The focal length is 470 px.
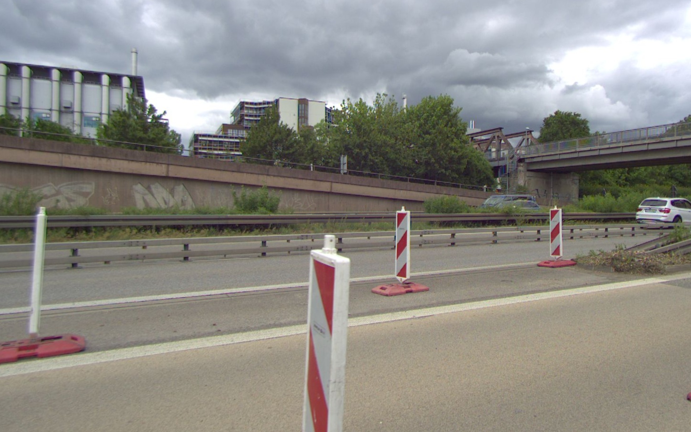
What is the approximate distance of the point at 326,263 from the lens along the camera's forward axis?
10.1m

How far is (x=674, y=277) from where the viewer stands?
8.55 metres

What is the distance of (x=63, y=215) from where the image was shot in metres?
13.5

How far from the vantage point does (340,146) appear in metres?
46.2

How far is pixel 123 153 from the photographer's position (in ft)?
81.5

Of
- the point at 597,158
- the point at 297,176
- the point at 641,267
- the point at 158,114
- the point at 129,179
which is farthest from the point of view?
the point at 597,158

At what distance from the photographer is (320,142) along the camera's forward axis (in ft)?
162

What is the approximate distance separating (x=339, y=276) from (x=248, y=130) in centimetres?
3451

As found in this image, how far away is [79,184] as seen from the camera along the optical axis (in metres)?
24.4

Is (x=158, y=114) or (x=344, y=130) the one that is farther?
(x=344, y=130)

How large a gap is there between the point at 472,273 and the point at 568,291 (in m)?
2.00

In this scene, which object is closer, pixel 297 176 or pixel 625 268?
pixel 625 268

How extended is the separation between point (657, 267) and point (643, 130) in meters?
39.7

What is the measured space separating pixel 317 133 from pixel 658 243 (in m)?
42.8

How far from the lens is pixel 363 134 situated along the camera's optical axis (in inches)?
1754

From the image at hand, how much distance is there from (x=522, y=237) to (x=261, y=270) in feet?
34.6

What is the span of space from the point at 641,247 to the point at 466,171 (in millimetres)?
50398

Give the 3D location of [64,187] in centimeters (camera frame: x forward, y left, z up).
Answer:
(2404, 1417, 142)

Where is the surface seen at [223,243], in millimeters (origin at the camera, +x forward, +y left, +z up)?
(13514, 3493, -744)

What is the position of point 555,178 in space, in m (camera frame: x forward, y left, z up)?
(58.53, -26.76, 4.66)

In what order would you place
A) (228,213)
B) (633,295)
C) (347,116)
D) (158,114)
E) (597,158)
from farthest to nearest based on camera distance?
(347,116) > (597,158) > (158,114) > (228,213) > (633,295)

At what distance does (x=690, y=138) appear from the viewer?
3767 cm
